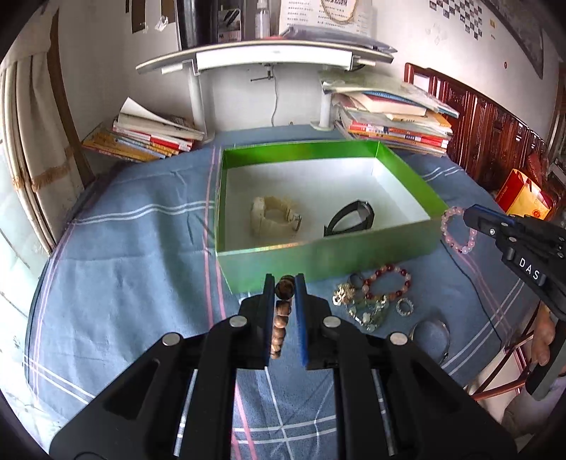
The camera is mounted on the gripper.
Question: For the spot at pixel (350, 44) and the spot at pixel (312, 244), whose distance to the camera is larger?
Answer: the spot at pixel (350, 44)

Question: Give me the range from the camera to the spot at pixel (378, 137). No need to be exact. Spell it out.
Answer: four hundred seventy-one millimetres

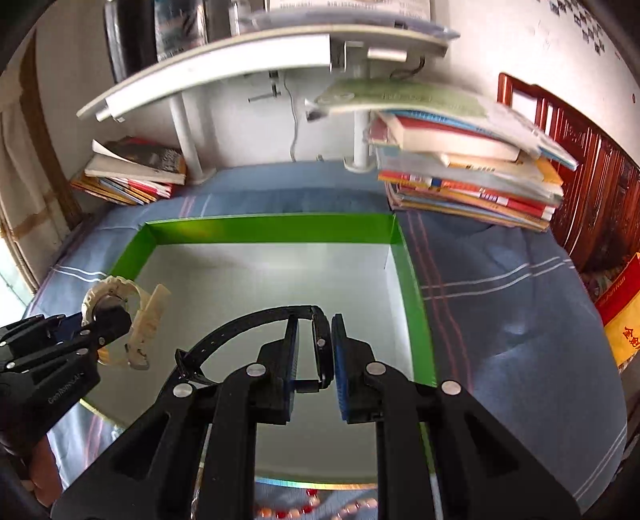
Question: For the spot at pixel (309, 205) and the spot at pixel (254, 297), whose distance to the camera is larger?
Answer: the spot at pixel (309, 205)

Question: Give me the range from the camera to the spot at pixel (399, 347). No need to be exact. Spell it out.
Answer: one hundred eighty-five millimetres

